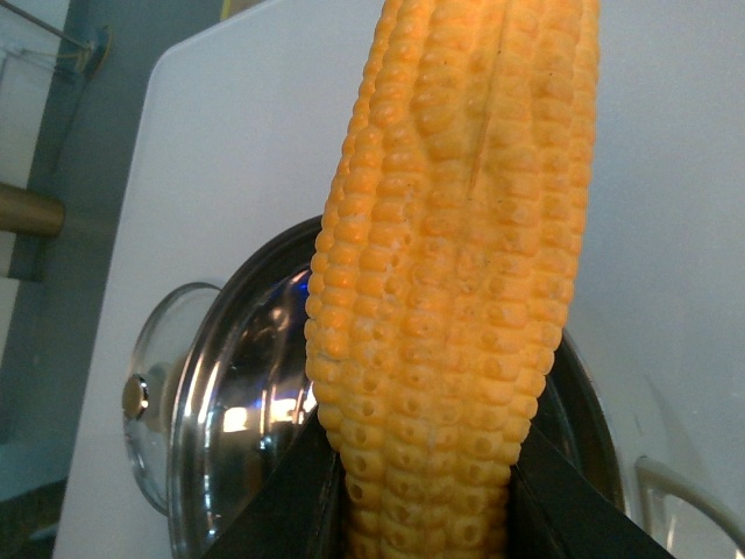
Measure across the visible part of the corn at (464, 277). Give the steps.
Actual size ≈ 4.2 cm
Edge pixels: (312, 261), (572, 290)
Size in pixels = √((572 − 312)² + (290 − 261)²) = 262 px
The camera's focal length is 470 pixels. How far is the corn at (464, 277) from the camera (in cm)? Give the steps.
Distance from the camera = focal length × actual size / size in pixels = 470 × 4.2 / 262 = 7.5 cm
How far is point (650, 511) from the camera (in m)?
0.136
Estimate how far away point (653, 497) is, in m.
0.138
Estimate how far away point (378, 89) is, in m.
0.077
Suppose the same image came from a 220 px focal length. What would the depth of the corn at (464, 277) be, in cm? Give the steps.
Distance from the camera = focal length × actual size / size in pixels = 220 × 4.2 / 262 = 3.5 cm
